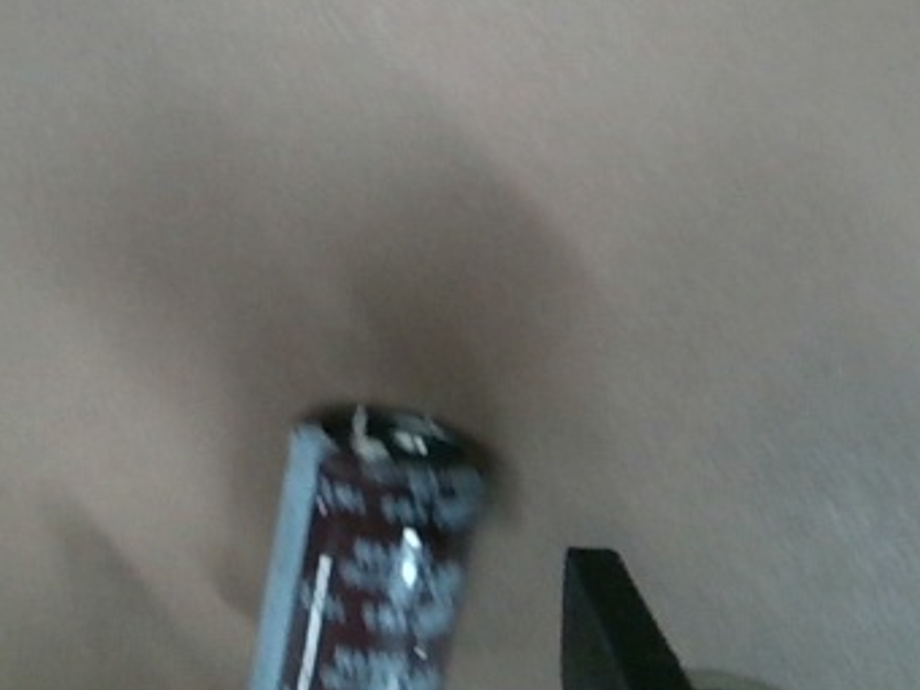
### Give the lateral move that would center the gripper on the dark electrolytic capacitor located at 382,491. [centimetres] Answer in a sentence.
Centering the tool tip on the dark electrolytic capacitor located at 382,491 calls for a sideways translation of 1.7 centimetres right.

